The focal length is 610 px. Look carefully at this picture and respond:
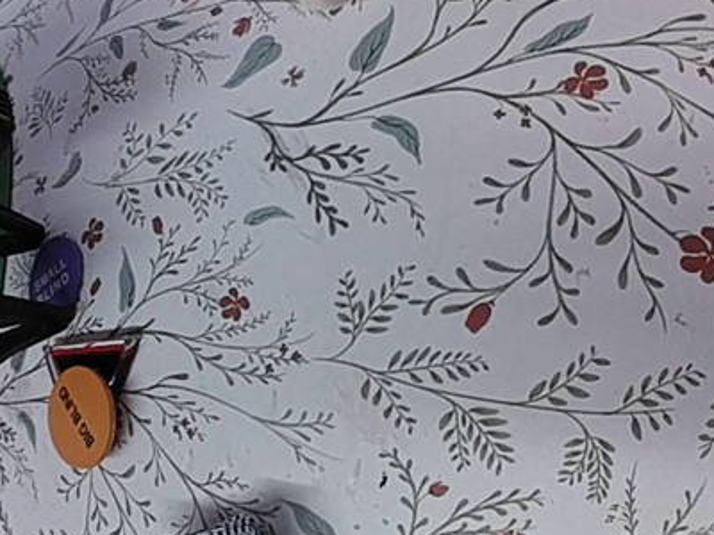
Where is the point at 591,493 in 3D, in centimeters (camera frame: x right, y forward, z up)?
(7.4, 17.4, -7.1)

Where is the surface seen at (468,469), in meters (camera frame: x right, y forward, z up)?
(0.037, 0.193, -0.067)

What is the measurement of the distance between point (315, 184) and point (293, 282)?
0.131ft

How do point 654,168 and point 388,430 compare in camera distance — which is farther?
point 388,430

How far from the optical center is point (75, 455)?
0.254 metres

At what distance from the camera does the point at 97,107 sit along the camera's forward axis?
12.47 inches

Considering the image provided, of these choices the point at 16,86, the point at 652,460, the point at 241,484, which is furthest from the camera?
the point at 16,86

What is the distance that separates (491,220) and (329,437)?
0.320 feet

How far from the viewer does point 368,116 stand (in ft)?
0.778

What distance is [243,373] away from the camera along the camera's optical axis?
0.238 meters

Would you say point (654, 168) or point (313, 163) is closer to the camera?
point (654, 168)

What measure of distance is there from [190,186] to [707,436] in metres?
0.233

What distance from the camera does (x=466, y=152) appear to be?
0.709 ft

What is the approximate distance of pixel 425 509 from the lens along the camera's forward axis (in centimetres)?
19.6

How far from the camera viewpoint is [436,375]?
0.205 m

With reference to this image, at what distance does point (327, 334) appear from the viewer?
8.88 inches

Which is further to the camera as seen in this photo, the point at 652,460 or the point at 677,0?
the point at 677,0

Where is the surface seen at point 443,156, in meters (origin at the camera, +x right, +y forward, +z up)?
(0.032, 0.220, 0.041)

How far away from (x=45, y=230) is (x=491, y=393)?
0.260m

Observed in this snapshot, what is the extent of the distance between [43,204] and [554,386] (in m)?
0.290

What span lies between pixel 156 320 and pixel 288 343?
7.2 cm

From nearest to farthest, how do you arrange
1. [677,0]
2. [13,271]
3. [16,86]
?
[677,0] < [13,271] < [16,86]

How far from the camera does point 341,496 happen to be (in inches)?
8.26
